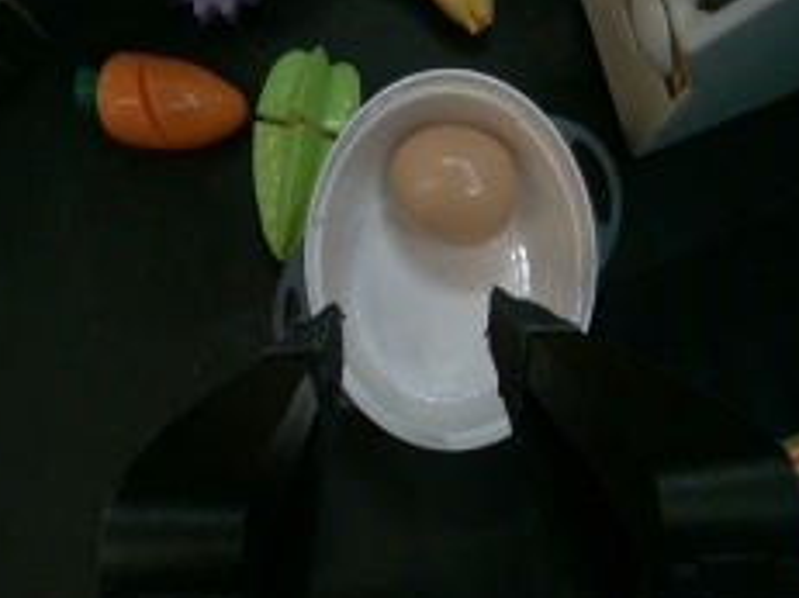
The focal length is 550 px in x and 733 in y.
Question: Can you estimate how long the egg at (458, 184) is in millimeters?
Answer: About 56 mm.

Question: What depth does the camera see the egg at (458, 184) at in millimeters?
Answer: About 233 mm.

